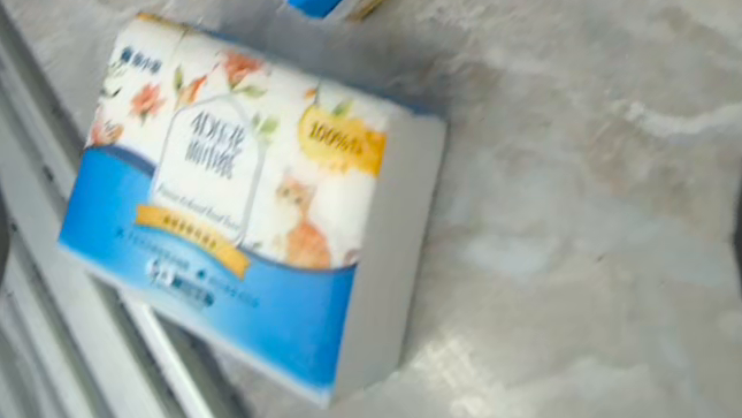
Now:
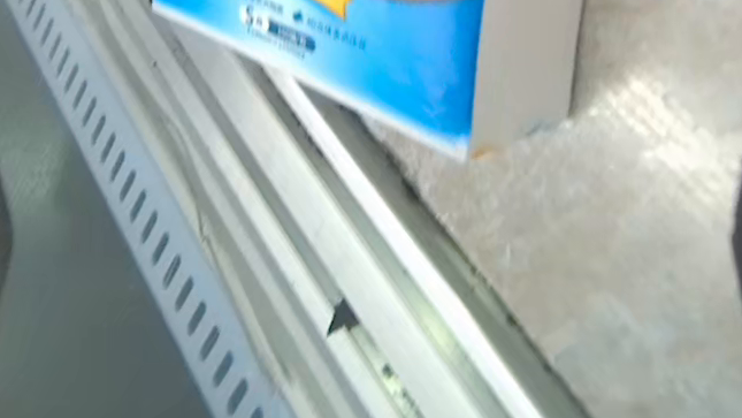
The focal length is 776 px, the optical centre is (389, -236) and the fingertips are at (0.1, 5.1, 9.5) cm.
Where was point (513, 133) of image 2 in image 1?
[359, 384]
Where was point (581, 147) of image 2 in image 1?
[404, 396]
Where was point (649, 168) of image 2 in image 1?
[455, 415]
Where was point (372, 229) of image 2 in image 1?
out of view
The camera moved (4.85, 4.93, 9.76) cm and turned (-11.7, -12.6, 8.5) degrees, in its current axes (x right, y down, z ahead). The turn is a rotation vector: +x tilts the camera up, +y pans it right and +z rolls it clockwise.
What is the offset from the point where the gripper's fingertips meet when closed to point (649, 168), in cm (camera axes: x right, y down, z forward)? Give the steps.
Same point in image 1: (455, 415)
Lens distortion: small, but non-square pixels can throw off triangulation
Depth by eye ≈ 23.3 cm
Right of the camera ≈ 7.9 cm
Down from the camera ≈ 11.3 cm
From the fingertips = (right, down, depth) − fingertips = (7.9, 11.3, 23.3) − (0.1, 5.1, 9.5) = (7.8, 6.2, 13.8) cm
Between the fingers? no
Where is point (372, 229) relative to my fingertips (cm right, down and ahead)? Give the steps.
Same point in image 1: out of view, so can't triangulate
Depth by eye ≈ 28.8 cm
Right of the camera ≈ -0.6 cm
Down from the camera ≈ 16.1 cm
From the fingertips = (right, down, depth) − fingertips = (-0.6, 16.1, 28.8) − (0.1, 5.1, 9.5) = (-0.7, 11.0, 19.3) cm
Between the fingers? no
